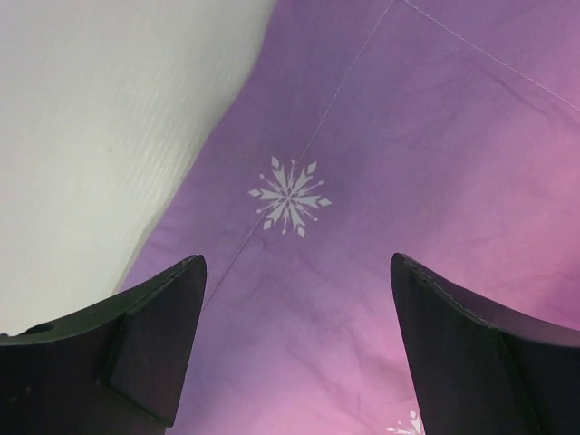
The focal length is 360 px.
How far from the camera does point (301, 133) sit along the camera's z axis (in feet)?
0.611

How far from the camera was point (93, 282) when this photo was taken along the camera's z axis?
0.214 metres

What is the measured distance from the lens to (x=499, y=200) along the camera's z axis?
198mm

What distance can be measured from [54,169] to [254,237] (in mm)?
116

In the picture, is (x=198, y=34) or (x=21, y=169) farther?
(x=21, y=169)

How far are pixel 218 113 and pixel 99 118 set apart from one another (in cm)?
6.3

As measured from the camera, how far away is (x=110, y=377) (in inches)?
2.98

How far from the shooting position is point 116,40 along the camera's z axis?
0.569 feet

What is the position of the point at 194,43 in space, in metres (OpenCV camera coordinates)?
(-0.050, -0.087, 0.174)

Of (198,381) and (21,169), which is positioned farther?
(198,381)

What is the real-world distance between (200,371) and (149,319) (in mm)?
157

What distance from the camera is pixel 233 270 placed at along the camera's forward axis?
0.687 ft

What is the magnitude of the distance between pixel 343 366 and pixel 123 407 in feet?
0.570

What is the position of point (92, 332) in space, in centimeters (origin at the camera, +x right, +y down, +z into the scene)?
(-4.1, 2.3, 7.2)

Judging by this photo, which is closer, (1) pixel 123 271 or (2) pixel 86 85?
(2) pixel 86 85

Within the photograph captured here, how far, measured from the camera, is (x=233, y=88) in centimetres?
18.0

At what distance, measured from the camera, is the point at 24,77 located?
0.179m

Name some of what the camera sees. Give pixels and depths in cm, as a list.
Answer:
- placemat (408, 181): 19.5 cm
